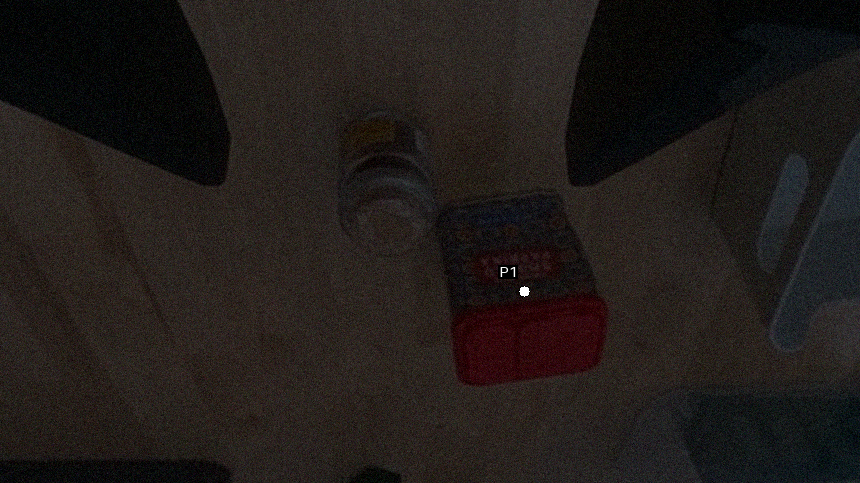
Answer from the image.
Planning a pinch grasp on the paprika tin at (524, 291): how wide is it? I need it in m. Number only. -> 0.062
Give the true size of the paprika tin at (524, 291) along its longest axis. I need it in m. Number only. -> 0.089
